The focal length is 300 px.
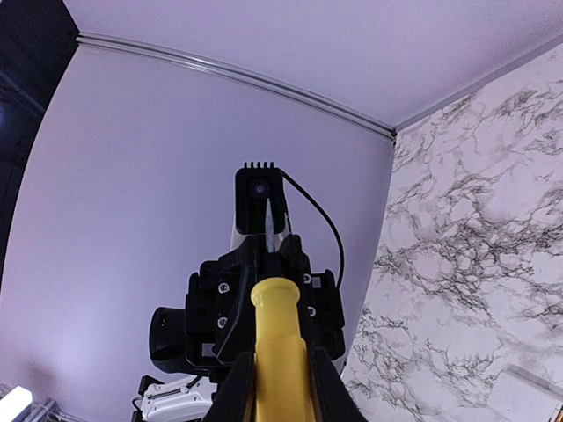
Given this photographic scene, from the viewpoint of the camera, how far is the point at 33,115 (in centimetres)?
208.4

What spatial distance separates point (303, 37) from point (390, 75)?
0.208 m

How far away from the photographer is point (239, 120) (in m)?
0.750

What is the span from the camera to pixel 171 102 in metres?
0.716

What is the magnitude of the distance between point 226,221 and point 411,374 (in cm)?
51.9

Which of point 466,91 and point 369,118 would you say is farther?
point 369,118

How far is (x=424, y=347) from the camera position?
44.5 centimetres

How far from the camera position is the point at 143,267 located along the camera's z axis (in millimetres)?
661

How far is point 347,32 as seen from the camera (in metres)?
0.511

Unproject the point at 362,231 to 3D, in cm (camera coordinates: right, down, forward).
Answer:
(23.6, 6.1, 78.8)

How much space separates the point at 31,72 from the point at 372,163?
3.276 meters

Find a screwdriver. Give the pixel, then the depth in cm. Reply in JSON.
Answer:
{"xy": [280, 335], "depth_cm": 9.0}

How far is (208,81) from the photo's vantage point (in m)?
0.743

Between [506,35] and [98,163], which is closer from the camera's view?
[506,35]

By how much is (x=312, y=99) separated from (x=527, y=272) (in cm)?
65.7

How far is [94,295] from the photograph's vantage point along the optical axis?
0.624m

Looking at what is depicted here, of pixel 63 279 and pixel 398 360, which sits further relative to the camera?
pixel 63 279

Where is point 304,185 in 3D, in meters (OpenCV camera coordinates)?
(0.077, -0.060, 0.769)
